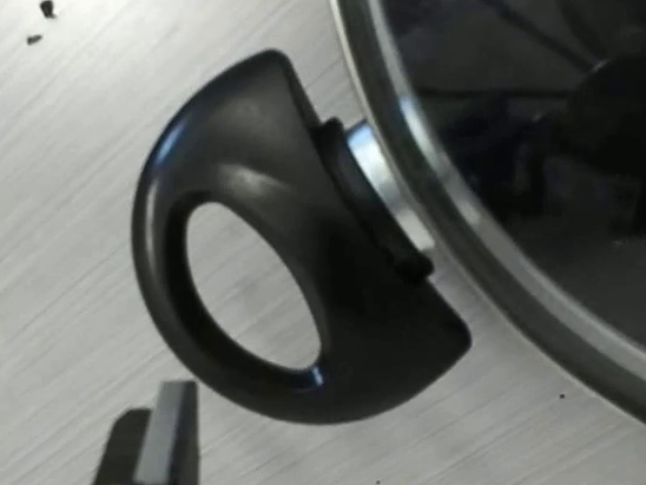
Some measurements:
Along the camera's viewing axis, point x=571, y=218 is 17.6 cm out.
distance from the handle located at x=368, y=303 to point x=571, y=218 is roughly 4.4 cm
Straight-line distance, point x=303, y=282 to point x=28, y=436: 20.4 cm.
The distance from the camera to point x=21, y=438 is 33.9 cm.
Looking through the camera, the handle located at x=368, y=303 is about 18.2 cm away.
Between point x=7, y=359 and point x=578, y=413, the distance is 21.4 cm.
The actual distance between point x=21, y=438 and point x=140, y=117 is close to 14.3 cm.
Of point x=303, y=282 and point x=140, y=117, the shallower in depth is point x=303, y=282.
